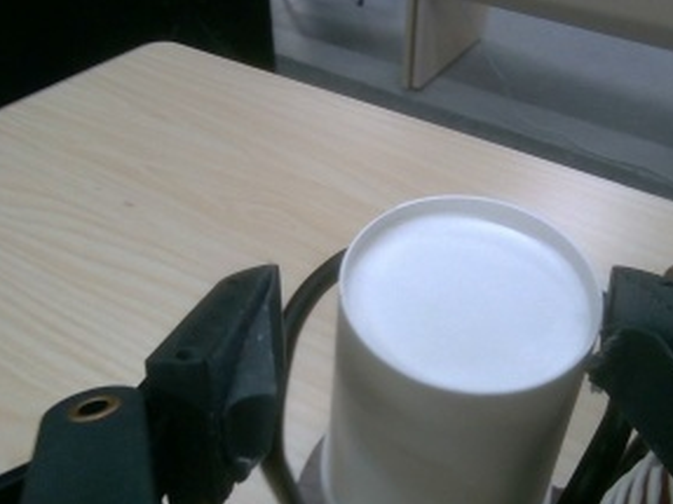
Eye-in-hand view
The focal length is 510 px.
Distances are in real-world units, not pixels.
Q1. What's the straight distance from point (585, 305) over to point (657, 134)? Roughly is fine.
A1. Just about 71 inches.

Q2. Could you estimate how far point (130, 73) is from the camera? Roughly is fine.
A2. Its depth is about 20 inches.

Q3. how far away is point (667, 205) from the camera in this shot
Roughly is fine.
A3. About 14 inches from the camera.

